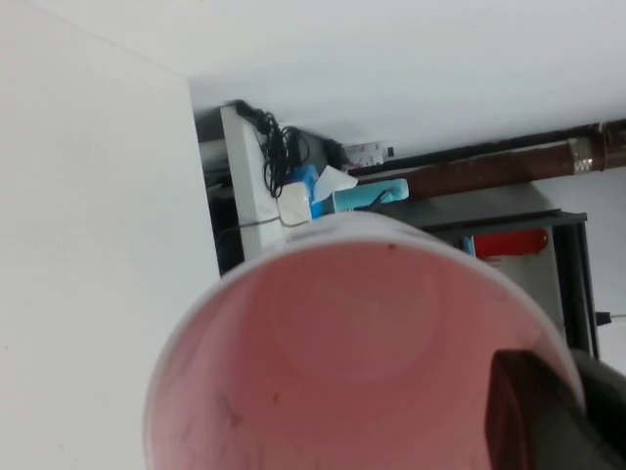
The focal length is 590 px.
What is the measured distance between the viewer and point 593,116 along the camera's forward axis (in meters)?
2.39

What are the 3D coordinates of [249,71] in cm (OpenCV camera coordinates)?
(-9.1, -23.4, 83.0)

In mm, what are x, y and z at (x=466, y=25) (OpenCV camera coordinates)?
(202, -289, 807)

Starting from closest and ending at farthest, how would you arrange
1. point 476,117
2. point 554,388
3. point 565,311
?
1. point 554,388
2. point 476,117
3. point 565,311

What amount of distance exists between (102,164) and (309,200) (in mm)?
615

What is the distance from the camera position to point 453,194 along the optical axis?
2797mm

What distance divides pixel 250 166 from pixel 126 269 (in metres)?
0.47

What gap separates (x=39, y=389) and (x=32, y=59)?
253mm

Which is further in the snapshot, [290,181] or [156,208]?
[290,181]

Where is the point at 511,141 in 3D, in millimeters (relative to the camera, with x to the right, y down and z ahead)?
(880, -446, 2697)

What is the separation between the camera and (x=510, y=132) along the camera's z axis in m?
2.43

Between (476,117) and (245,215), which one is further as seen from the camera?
(476,117)

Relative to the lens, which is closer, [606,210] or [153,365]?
[153,365]

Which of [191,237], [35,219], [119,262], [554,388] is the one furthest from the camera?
[191,237]

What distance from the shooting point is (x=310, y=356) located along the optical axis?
149 millimetres

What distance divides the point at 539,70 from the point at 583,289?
1.55 meters

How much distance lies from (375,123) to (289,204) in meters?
0.51

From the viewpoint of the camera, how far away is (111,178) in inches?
22.03

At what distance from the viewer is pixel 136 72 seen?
0.65 metres

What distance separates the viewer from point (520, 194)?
9.287ft

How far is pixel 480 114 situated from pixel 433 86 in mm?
592

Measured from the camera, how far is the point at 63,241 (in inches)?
18.55

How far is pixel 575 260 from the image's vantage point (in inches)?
99.03
